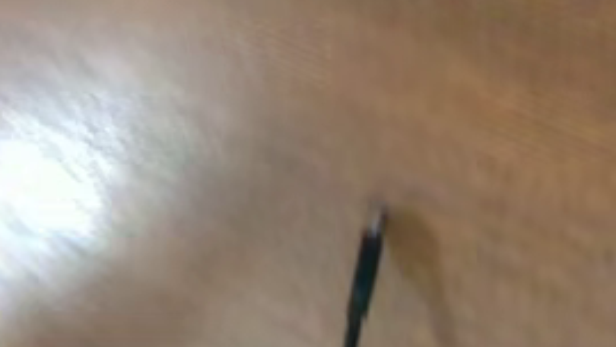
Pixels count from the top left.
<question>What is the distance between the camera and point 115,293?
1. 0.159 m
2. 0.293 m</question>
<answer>2. 0.293 m</answer>
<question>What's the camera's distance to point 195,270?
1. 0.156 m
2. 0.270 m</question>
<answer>2. 0.270 m</answer>
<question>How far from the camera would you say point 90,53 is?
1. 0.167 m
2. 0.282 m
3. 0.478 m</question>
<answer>2. 0.282 m</answer>
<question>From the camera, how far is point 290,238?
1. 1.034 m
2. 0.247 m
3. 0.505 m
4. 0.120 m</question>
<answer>2. 0.247 m</answer>
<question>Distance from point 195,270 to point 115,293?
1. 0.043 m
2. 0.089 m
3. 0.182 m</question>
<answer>1. 0.043 m</answer>
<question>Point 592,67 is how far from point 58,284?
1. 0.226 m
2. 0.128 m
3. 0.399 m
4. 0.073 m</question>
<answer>1. 0.226 m</answer>
